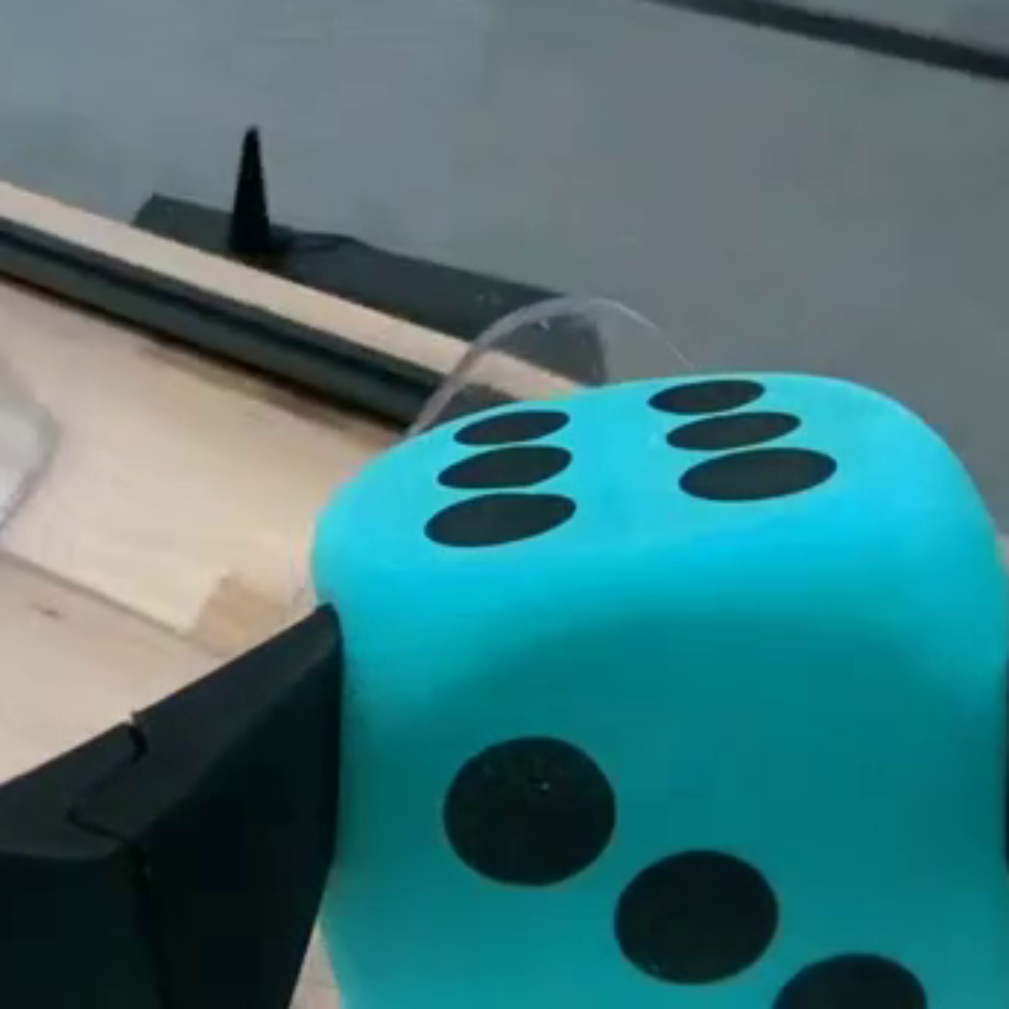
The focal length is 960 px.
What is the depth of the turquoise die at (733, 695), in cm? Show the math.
True span ≈ 6.4 cm
Edges: (342, 709), (1005, 687)
Span in the image = sqrt((1005 - 342)^2 + (709 - 687)^2) = 663 px
Depth = focal length * true span / span in the image = 960 * 6.4 / 663 = 9.3 cm
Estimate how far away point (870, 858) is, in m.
0.092
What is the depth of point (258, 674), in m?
0.086
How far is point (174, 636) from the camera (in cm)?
31.8
